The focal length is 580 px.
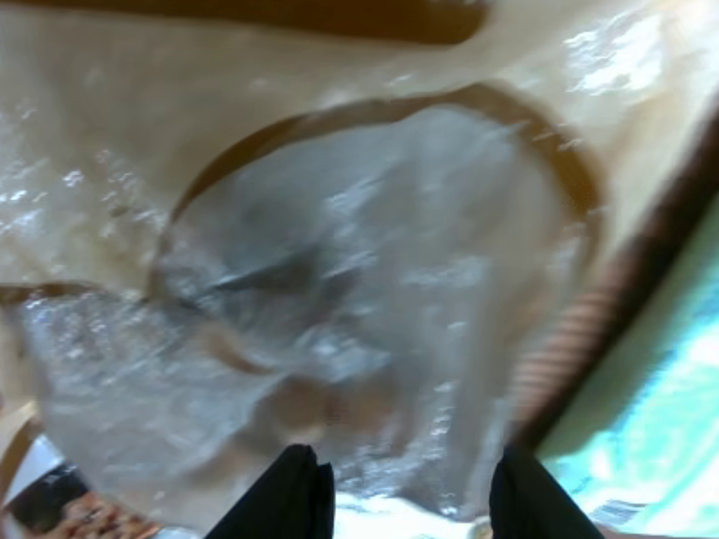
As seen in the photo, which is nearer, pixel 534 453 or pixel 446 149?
pixel 446 149

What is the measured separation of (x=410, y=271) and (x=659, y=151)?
0.143 feet

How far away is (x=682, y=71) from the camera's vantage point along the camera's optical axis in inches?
3.08

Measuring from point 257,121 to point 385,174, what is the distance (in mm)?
21

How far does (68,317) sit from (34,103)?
39 mm

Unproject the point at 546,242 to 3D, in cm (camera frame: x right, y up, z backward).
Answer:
(3.0, 0.4, -9.2)

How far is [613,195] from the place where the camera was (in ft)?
0.287

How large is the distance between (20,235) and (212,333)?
0.116 ft

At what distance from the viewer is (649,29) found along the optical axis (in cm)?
7.4

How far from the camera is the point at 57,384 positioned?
114 mm

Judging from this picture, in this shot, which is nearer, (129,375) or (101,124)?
(101,124)

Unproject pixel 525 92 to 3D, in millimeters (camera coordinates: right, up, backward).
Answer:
(23, 24, -77)

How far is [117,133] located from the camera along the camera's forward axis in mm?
83

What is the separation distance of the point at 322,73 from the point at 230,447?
0.293ft

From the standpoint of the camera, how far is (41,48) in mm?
76

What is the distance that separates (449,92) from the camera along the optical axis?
78mm

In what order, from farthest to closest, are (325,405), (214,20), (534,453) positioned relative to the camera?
(534,453), (325,405), (214,20)

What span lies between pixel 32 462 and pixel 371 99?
0.448 ft

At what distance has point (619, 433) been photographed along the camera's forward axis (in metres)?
0.128

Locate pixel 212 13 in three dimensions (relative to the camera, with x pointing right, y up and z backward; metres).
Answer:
(-0.018, 0.032, -0.073)

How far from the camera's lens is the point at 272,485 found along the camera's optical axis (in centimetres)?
7.8

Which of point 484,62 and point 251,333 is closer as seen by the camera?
point 484,62

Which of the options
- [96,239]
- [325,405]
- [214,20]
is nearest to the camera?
[214,20]
